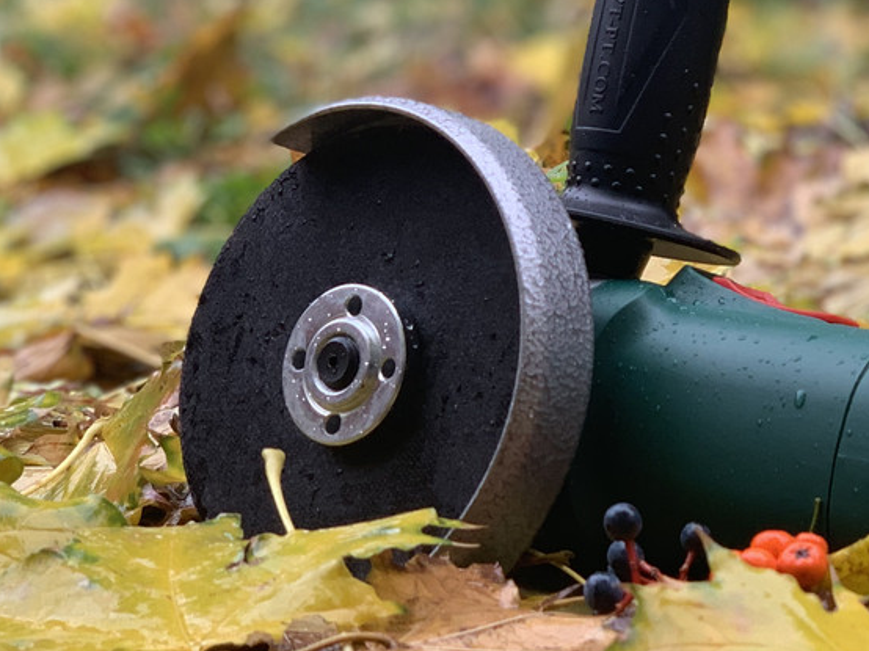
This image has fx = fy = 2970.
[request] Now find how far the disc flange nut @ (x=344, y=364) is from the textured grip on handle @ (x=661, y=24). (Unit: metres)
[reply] Close to 0.121 m.
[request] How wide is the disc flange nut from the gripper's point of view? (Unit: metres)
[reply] 0.039 m or so.
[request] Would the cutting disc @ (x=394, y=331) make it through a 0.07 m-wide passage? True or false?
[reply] false
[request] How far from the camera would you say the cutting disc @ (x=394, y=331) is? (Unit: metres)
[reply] Its depth is about 0.692 m.
